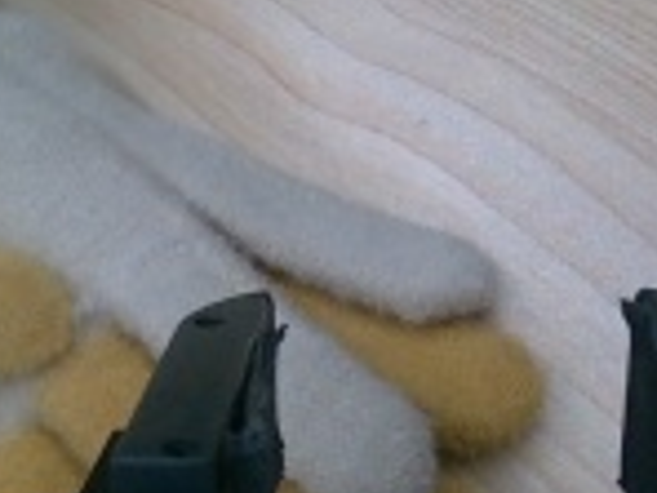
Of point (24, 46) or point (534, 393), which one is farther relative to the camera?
point (24, 46)

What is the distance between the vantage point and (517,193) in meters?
0.173

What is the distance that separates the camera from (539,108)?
0.595 ft

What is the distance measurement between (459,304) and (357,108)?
0.048 metres

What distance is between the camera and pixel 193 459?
0.069 metres

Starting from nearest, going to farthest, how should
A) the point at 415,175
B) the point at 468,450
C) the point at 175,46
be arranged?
1. the point at 468,450
2. the point at 415,175
3. the point at 175,46

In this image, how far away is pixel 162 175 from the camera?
17.1 centimetres

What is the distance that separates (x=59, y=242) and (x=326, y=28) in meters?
0.074

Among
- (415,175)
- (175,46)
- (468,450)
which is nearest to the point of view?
(468,450)

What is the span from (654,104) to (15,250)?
4.55 inches

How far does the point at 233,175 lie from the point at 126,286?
0.103 feet

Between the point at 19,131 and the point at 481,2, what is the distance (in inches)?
3.66

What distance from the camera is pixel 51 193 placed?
0.161 m

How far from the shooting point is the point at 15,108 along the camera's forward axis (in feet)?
0.554

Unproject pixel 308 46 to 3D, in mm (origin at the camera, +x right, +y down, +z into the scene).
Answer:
(-4, -40, 198)

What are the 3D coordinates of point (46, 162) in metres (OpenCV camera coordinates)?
(-0.047, -0.014, 0.164)

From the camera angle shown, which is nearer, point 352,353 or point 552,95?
point 352,353

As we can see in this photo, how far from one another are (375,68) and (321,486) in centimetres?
8.9

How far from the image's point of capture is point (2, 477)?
0.442 feet

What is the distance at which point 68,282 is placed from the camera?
0.155m

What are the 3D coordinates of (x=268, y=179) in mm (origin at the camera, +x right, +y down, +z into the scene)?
(-10, -12, 174)

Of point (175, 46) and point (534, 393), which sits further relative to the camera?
point (175, 46)

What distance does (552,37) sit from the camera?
0.189 meters
